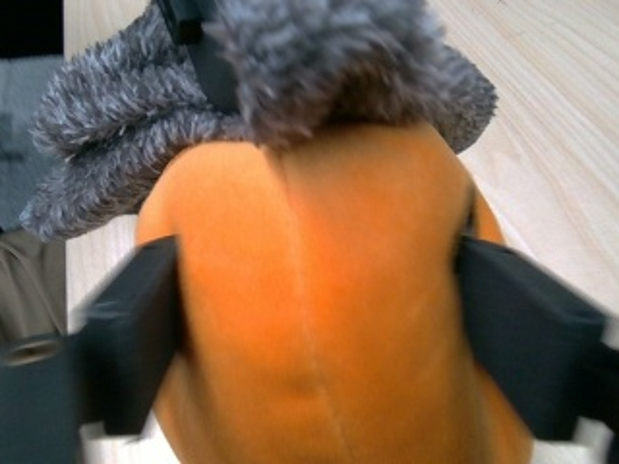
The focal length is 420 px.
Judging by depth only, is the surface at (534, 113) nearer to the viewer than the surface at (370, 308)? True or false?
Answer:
false
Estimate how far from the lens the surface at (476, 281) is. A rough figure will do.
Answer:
82 millimetres
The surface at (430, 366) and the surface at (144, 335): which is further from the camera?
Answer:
the surface at (430, 366)
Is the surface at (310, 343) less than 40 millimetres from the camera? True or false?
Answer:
false
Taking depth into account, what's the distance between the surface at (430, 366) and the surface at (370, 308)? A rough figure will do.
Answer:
18 millimetres
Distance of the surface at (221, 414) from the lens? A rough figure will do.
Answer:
88 millimetres
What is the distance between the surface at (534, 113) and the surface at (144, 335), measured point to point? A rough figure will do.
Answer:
282 millimetres
